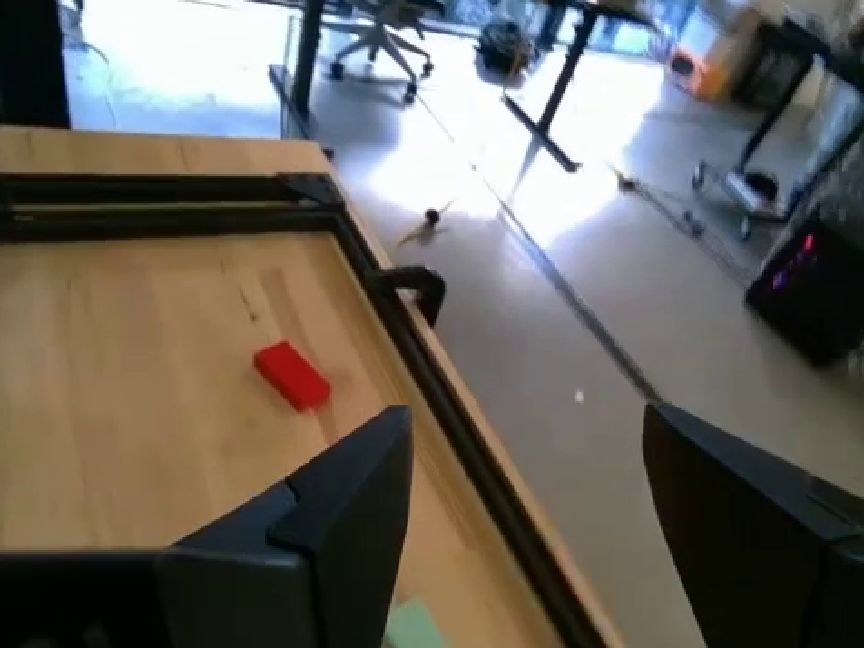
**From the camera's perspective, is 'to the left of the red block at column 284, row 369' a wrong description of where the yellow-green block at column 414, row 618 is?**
yes

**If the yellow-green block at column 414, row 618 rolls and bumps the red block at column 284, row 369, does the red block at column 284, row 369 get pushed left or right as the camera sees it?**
left

